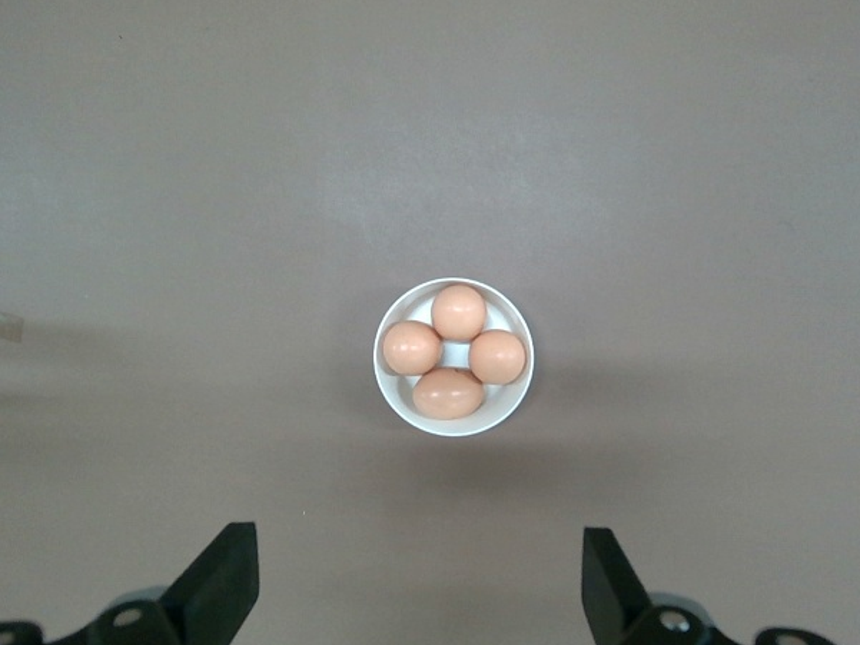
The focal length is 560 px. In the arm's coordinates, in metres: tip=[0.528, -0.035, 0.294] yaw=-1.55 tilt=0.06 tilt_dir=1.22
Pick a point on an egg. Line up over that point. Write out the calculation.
Egg: pixel (447, 392)
Spot straight below the gripper: (463, 383)
Gap right in the image ≈ -0.012 m
Gap up in the image ≈ -0.007 m
Image right, in the arm's axes = (cos(yaw), sin(yaw)) = (cos(-1.55), sin(-1.55)) = (0.021, -1.000)
Image up, in the arm's axes = (-sin(yaw), cos(yaw)) = (1.000, 0.021)
Move = gap right * image right + gap up * image up = -0.012 * (0.021, -1.000) + (-0.007) * (1.000, 0.021) = (-0.007, 0.012) m
Target = tip + move = (0.528, -0.035) + (-0.007, 0.012) = (0.521, -0.023) m
Length of the move = sqrt((-0.007)^2 + 0.012^2) = 0.014 m
Already lined up (within 0.02 m)? 0.014 < 0.02, so yes
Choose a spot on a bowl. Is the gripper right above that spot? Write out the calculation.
Bowl: pixel (415, 305)
Spot straight below the gripper: (463, 383)
Gap right in the image ≈ -0.037 m
Gap up in the image ≈ 0.059 m
Image right, in the arm's axes = (cos(yaw), sin(yaw)) = (cos(-1.55), sin(-1.55)) = (0.021, -1.000)
Image up, in the arm's axes = (-sin(yaw), cos(yaw)) = (1.000, 0.021)
Move = gap right * image right + gap up * image up = -0.037 * (0.021, -1.000) + 0.059 * (1.000, 0.021) = (0.058, 0.038) m
Target = tip + move = (0.528, -0.035) + (0.058, 0.038) = (0.586, 0.003) m
Length of the move = sqrt(0.058^2 + 0.038^2) = 0.069 m
Lined up (within 0.02 m)? 0.069 >= 0.02, so no
